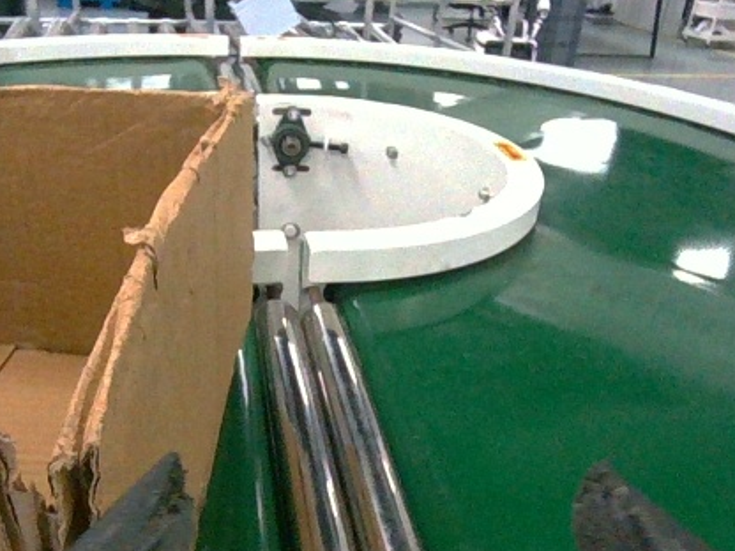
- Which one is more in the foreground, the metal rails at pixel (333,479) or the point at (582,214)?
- the metal rails at pixel (333,479)
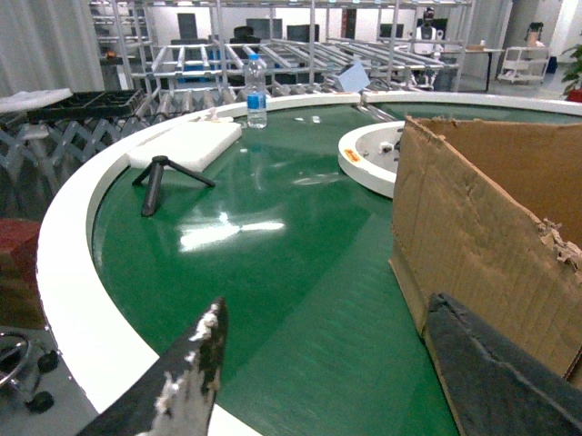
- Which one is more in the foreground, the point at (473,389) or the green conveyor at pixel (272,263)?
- the point at (473,389)
